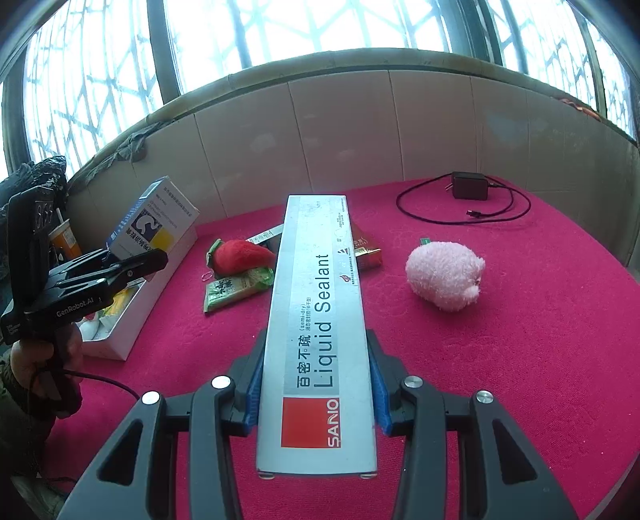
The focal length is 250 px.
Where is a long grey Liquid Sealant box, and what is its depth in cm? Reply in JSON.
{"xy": [320, 320], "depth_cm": 10.5}
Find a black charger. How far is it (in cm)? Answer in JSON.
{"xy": [470, 186], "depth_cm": 35.0}
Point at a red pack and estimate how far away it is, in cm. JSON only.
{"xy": [366, 250], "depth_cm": 26.6}
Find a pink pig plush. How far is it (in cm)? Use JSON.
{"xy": [444, 272], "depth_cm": 18.8}
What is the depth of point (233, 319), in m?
0.253
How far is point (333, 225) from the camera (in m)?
0.151
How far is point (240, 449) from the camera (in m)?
0.137
